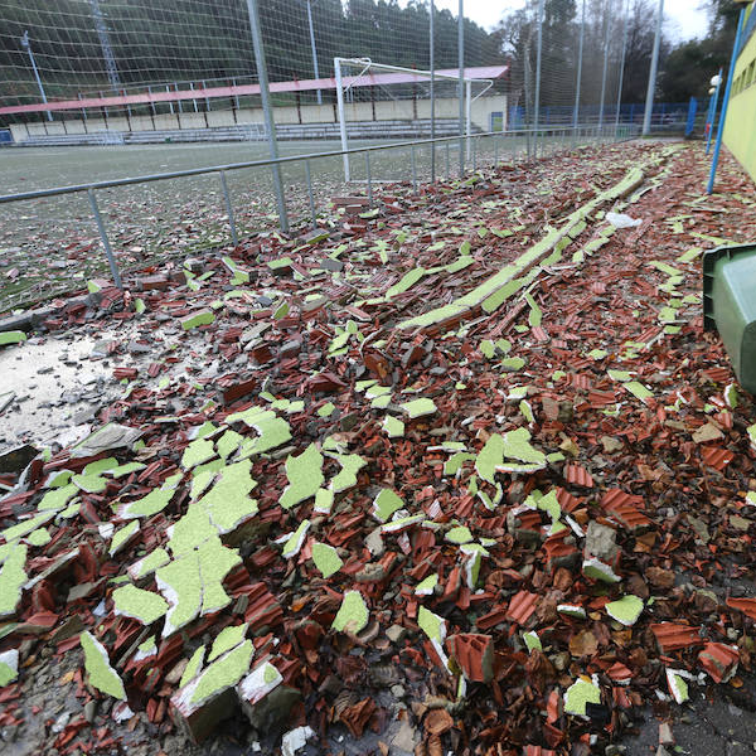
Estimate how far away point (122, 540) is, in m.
2.357
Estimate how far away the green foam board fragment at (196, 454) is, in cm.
291.1
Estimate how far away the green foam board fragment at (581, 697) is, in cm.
171.3
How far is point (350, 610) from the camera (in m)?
2.008
